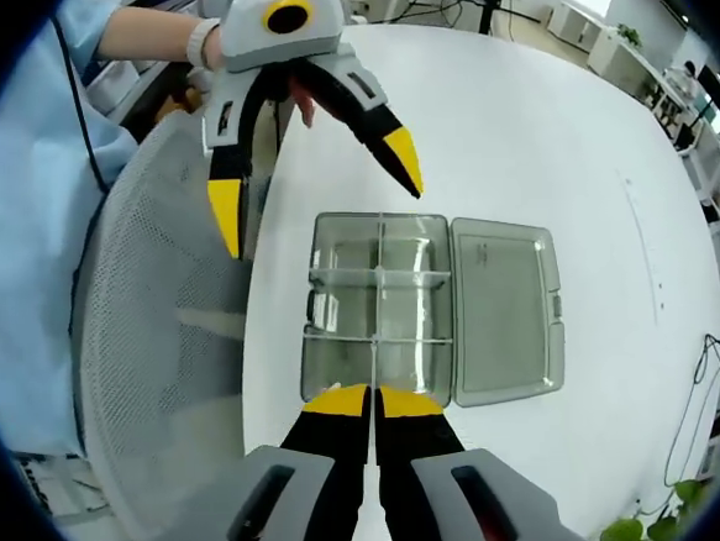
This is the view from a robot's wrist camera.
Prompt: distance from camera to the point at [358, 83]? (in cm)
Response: 13.3

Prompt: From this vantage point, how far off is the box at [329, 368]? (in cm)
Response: 22.9

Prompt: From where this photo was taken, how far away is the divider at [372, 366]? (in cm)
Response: 22.6

